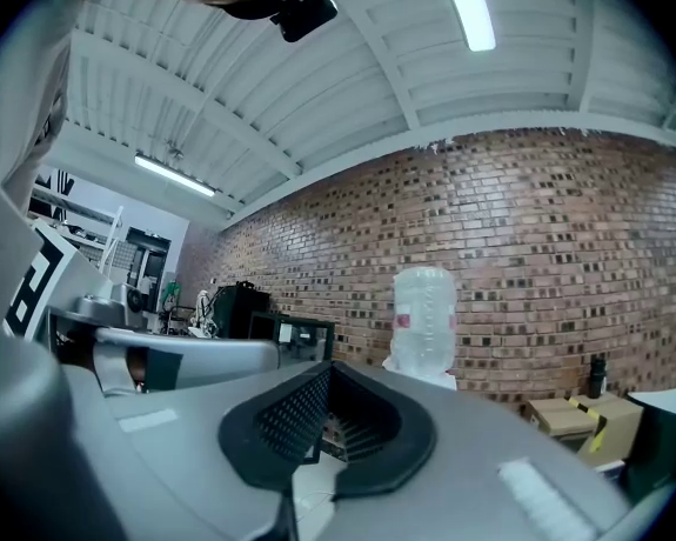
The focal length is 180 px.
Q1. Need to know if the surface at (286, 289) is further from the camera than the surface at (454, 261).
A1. Yes.

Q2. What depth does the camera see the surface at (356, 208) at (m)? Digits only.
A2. 1.38

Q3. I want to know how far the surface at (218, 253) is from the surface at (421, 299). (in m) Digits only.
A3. 3.50

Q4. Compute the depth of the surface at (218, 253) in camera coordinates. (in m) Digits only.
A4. 2.95

